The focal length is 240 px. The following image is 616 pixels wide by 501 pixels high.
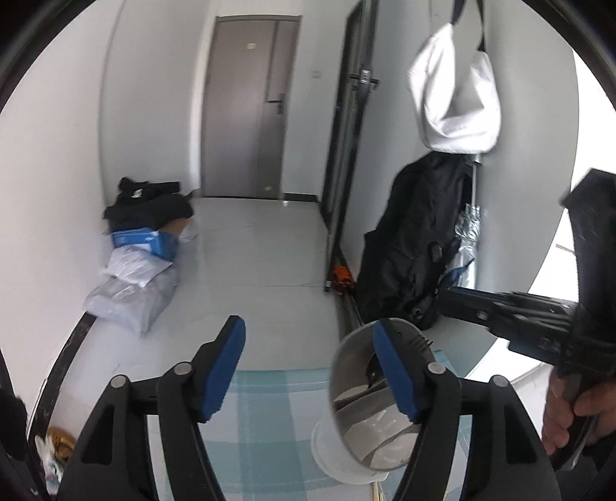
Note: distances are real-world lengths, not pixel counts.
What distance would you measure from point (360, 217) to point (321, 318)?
1.655 ft

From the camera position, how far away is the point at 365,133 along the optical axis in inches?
37.66

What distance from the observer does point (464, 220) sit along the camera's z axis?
14.77 inches

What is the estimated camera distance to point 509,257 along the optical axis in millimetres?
311

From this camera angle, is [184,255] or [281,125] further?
[281,125]

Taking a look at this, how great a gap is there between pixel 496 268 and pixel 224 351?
469 mm

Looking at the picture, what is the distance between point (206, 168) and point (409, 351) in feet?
8.222

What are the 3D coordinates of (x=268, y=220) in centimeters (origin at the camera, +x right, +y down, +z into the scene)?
(-30.9, -33.8, 187.9)

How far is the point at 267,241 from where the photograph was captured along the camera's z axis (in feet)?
5.116

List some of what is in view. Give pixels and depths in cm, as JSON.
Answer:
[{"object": "round metal utensil holder", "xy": [366, 408], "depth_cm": 16.4}]

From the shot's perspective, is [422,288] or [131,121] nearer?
[422,288]

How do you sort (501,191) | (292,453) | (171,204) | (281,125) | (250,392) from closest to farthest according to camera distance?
(292,453) → (250,392) → (501,191) → (171,204) → (281,125)

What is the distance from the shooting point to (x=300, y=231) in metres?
1.766

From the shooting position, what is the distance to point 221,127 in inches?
75.61

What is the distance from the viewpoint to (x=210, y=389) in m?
0.067

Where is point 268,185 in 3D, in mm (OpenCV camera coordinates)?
(-397, -782, 2304)

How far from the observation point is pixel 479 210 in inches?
15.12

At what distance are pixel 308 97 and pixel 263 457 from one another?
7.888ft
